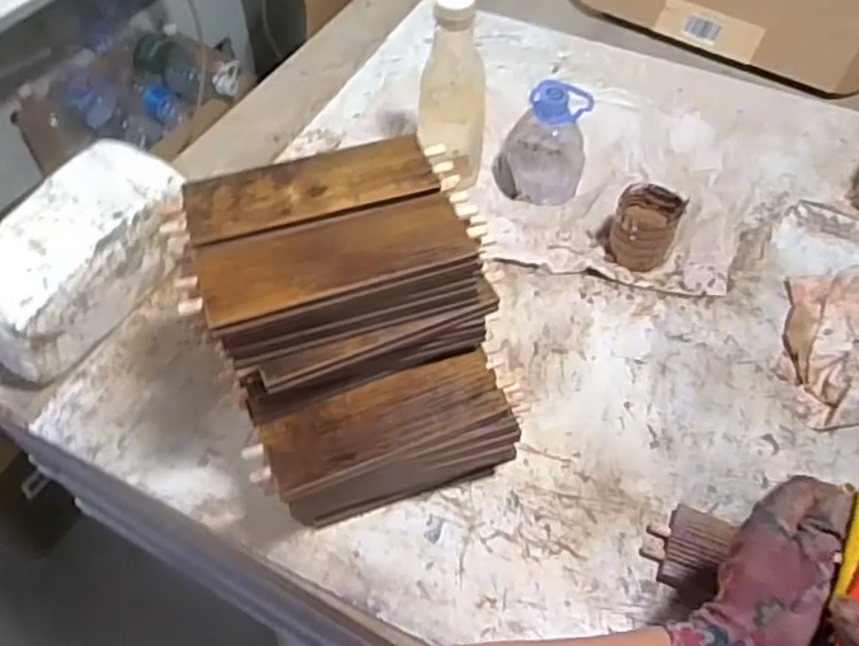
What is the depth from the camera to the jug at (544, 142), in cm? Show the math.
Opposite edges: (566, 83), (526, 202)
Actual size across the view ≈ 14.1 cm
Size in the image = √((566 - 526)² + (202 - 83)²) = 126 px
Focal length ≈ 720 px
Depth = focal length × actual size / size in the image = 720 × 14.1 / 126 = 80.6 cm
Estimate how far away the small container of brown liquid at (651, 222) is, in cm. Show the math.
Opposite edges: (659, 185), (627, 269)
Actual size across the view ≈ 9.3 cm
Size in the image = √((659 - 627)² + (269 - 185)²) = 90 px
Depth = focal length × actual size / size in the image = 720 × 9.3 / 90 = 74.4 cm
